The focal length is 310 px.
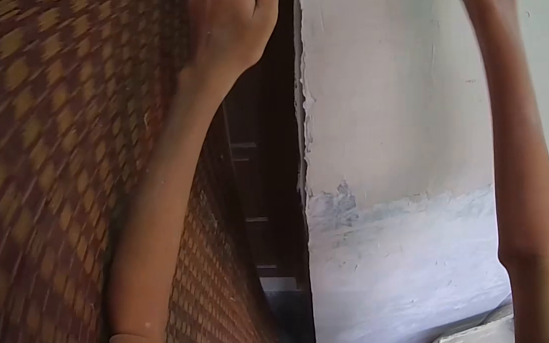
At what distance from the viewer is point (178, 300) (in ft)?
1.31

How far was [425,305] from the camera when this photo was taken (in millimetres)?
742

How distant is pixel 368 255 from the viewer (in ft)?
1.80

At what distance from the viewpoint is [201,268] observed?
50.7 cm

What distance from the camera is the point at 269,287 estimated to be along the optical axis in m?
1.60

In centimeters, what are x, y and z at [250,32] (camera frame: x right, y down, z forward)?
(-2.3, -11.4, 23.6)

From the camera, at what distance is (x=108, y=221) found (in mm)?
256

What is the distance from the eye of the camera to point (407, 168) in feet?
1.32

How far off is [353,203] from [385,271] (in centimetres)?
24.3

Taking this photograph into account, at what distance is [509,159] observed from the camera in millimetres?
197

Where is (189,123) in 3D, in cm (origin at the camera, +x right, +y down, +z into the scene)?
(-7.1, -3.8, 24.4)

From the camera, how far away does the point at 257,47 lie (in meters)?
0.25

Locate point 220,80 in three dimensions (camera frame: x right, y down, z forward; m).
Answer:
(-0.047, -0.075, 0.247)
